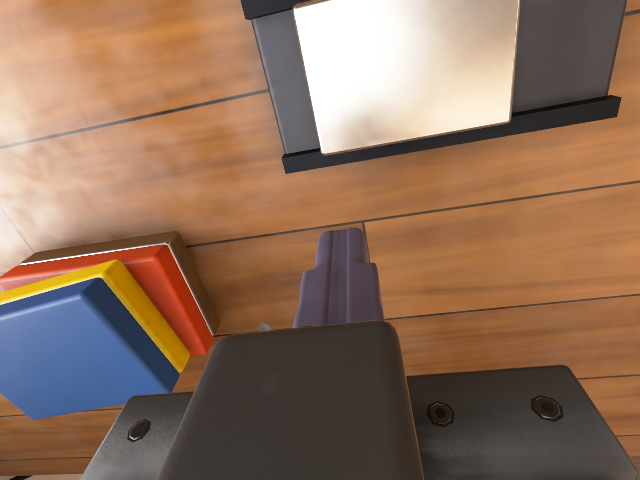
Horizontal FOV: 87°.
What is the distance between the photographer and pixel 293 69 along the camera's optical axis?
0.735ft

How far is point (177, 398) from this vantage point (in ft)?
0.250

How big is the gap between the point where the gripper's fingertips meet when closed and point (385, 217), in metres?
0.151

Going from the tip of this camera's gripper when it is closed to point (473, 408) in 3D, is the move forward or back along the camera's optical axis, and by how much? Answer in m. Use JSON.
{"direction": "back", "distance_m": 0.097}

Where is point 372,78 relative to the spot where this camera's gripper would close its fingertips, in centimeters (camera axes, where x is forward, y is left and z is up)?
(4.2, -1.9, 10.2)

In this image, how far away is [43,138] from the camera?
0.283 metres

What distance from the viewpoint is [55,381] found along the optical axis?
294mm

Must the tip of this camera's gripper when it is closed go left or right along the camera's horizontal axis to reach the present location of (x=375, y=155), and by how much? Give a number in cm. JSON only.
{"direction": "right", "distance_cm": 2.7}

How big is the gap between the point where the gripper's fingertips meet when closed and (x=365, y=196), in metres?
0.142

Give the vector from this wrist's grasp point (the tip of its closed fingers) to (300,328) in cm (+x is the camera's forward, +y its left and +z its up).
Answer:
(-10.1, 1.5, -0.8)

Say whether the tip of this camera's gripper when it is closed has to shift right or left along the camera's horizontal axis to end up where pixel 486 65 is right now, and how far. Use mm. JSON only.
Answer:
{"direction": "right", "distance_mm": 83}

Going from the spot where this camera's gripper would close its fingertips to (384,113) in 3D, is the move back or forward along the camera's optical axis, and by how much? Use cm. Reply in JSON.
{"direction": "forward", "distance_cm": 5.2}

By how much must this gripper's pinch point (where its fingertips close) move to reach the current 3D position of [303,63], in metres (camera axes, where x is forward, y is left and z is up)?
(0.042, 0.021, 0.111)

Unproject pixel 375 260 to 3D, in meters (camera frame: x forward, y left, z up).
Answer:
(0.323, -0.053, -0.020)

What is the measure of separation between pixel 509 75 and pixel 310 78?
4.52 inches

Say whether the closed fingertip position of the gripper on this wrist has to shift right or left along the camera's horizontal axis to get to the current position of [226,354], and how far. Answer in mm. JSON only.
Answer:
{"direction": "left", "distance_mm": 27}

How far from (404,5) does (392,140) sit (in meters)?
0.071

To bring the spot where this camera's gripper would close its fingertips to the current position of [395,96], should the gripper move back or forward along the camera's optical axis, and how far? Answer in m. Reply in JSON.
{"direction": "forward", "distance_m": 0.047}

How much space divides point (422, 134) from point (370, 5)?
7.7cm

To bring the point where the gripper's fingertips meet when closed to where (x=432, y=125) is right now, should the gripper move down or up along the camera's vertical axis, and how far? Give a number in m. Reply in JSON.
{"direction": "up", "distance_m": 0.078}
